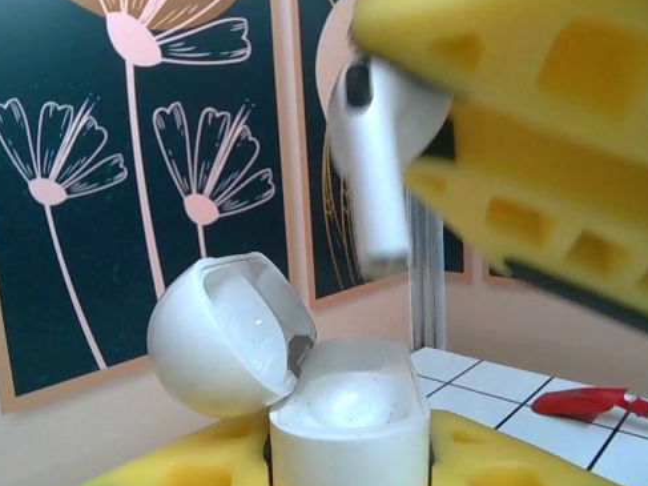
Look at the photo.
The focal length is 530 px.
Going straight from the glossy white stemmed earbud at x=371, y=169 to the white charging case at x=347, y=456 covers 3cm.
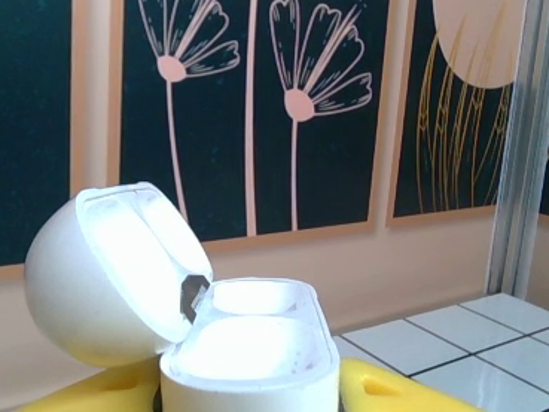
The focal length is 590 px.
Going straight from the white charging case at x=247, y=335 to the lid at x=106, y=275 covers 2cm.
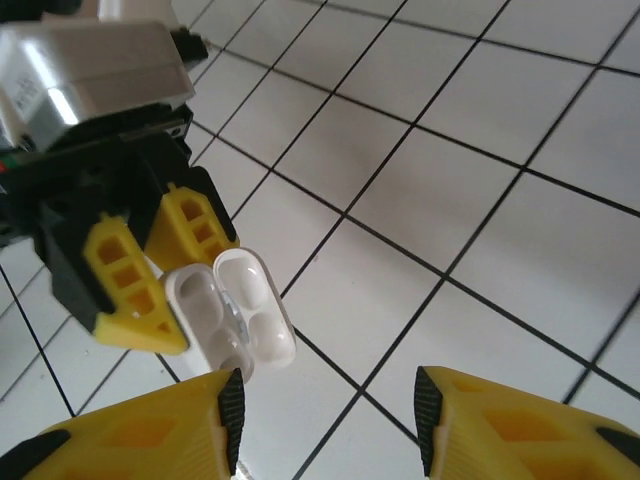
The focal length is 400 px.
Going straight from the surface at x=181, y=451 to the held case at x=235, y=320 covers 12cm.
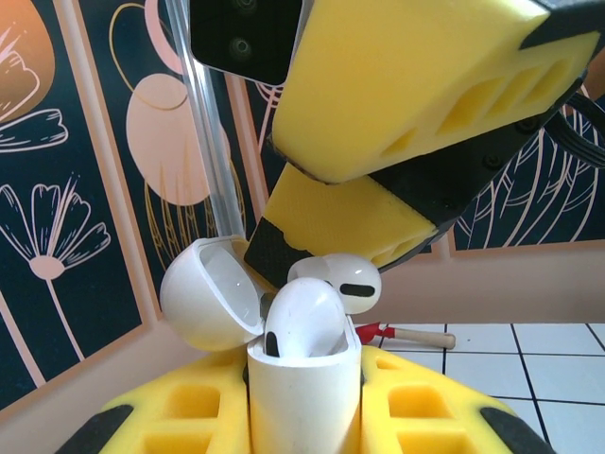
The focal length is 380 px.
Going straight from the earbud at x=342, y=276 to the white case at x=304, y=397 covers 4cm.
